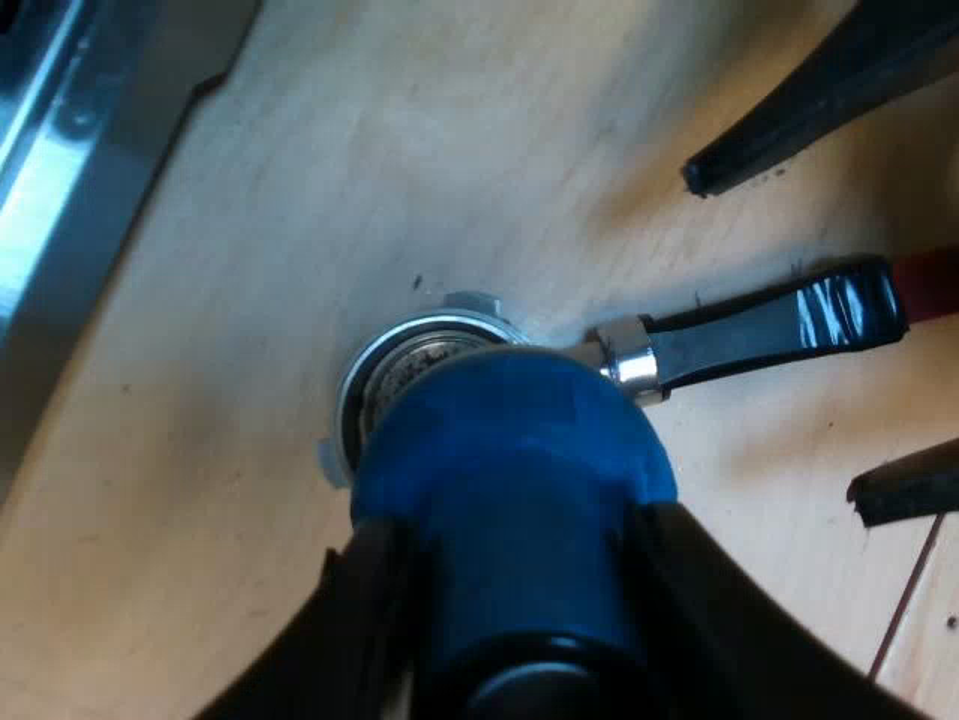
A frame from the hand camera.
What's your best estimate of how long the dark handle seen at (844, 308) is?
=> 68 mm
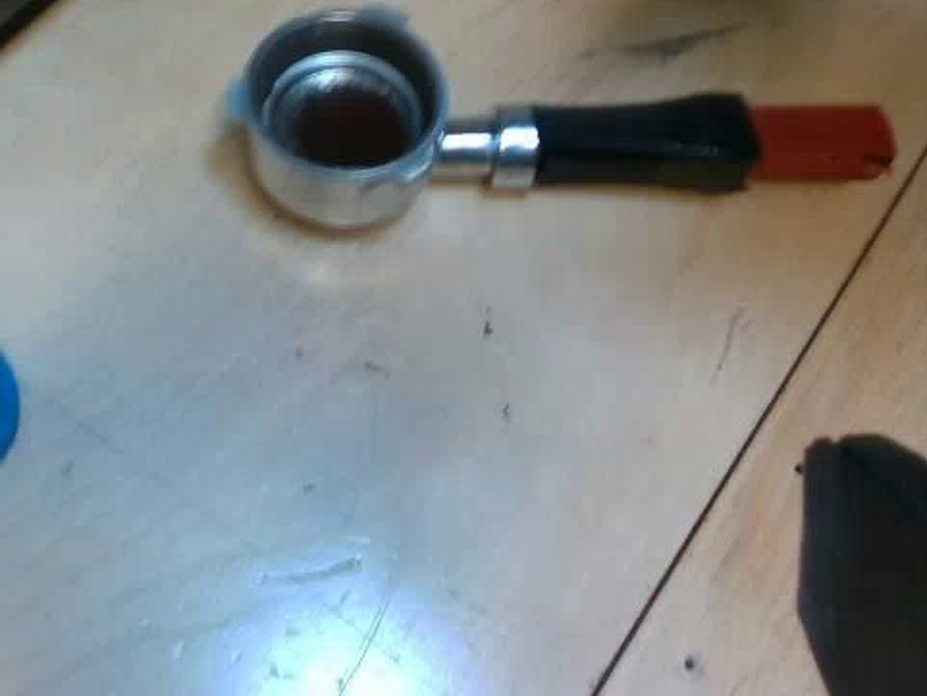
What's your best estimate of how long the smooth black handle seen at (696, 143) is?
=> 68 mm
